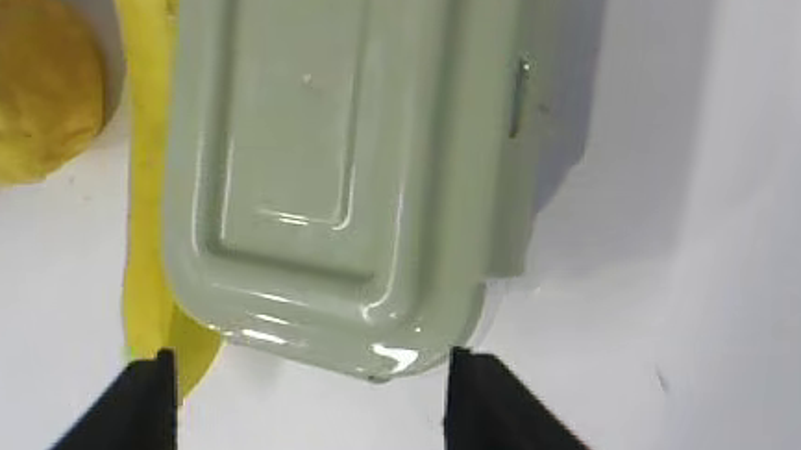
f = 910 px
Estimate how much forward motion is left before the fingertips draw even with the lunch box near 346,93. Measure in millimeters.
~116 mm
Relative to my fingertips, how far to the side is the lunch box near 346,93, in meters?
right: 0.013 m
